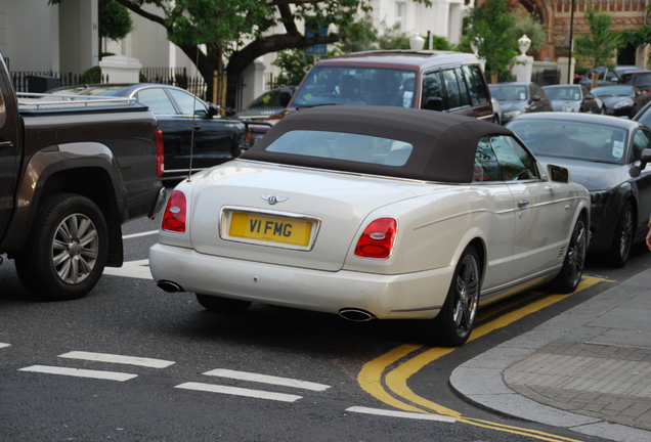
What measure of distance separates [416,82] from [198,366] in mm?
9135

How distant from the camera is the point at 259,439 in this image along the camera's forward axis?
5039 millimetres

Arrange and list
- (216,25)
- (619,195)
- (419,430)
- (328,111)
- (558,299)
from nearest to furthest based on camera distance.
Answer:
(419,430)
(328,111)
(558,299)
(619,195)
(216,25)

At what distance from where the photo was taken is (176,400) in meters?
5.62

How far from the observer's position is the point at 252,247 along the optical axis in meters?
6.82

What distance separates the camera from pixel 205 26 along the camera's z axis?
28.2 meters

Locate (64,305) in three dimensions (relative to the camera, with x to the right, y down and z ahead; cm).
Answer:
(-190, 61, 823)

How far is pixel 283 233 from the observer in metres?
6.77

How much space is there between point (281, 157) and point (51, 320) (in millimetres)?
1914

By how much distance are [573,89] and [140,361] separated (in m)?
31.8

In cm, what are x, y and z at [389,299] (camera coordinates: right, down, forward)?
(37, 46, 661)

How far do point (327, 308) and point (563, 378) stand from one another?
1423 mm

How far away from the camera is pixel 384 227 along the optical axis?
662 cm

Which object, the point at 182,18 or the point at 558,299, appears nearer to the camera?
the point at 558,299

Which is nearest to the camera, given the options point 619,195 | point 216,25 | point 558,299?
point 558,299

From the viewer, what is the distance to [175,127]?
16188 millimetres

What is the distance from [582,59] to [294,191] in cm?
6988

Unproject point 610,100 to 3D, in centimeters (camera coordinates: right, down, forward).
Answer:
(998, -421, 3959)

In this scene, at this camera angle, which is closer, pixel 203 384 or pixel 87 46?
pixel 203 384

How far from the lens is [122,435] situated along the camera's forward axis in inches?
196

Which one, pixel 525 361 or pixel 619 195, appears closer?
pixel 525 361

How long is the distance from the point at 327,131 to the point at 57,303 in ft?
7.75

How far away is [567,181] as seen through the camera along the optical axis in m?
9.68
